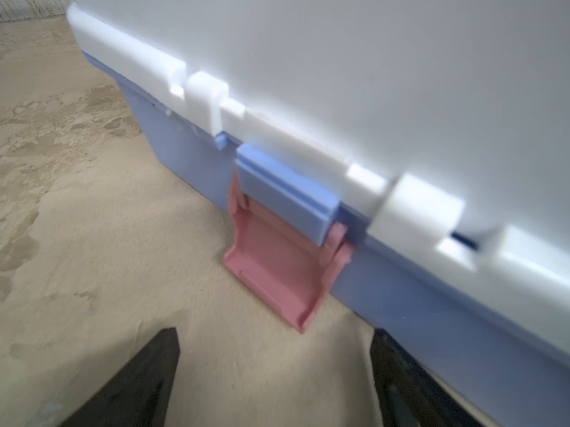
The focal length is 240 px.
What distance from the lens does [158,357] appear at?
8.0 cm

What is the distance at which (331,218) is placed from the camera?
6.2cm

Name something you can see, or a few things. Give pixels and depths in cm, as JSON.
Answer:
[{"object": "pink latch", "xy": [276, 269], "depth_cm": 10.0}]

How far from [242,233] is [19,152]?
19.6 centimetres

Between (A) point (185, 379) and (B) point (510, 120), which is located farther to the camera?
(A) point (185, 379)

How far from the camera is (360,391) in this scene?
0.10 metres

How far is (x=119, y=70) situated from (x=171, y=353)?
103 millimetres

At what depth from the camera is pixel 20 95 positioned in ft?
0.67

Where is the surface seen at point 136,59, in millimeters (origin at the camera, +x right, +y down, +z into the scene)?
(-51, -49, 78)

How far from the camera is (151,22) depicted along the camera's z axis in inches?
2.77

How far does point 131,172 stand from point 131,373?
0.416ft

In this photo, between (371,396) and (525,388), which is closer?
(525,388)

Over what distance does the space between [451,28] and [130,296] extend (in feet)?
0.47

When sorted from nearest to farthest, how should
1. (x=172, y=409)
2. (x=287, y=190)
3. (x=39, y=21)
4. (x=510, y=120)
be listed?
(x=510, y=120), (x=287, y=190), (x=172, y=409), (x=39, y=21)

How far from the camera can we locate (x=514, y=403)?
78mm

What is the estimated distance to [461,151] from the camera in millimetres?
43

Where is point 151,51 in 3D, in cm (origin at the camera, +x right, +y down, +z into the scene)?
(-4.5, -5.0, 7.6)

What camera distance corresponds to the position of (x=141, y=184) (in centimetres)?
15.2
